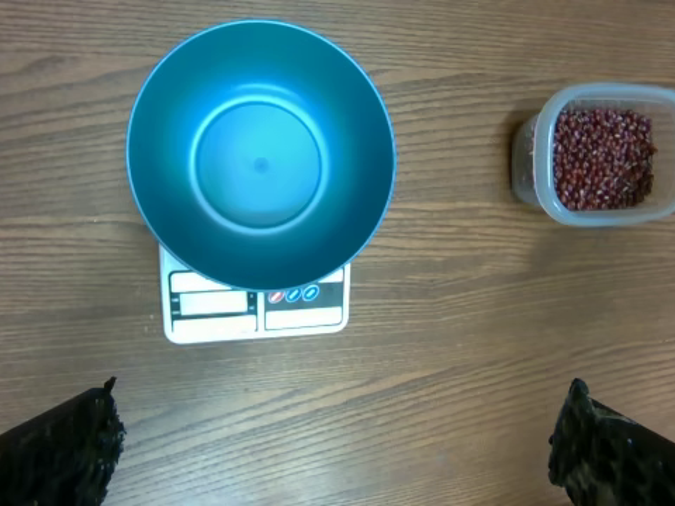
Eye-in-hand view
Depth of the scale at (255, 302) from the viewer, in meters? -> 0.379 meters
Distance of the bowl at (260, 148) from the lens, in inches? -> 13.6 inches
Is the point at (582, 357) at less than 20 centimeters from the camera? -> no
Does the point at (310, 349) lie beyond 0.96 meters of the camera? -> no
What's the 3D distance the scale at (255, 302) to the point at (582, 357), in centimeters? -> 36.2 centimeters
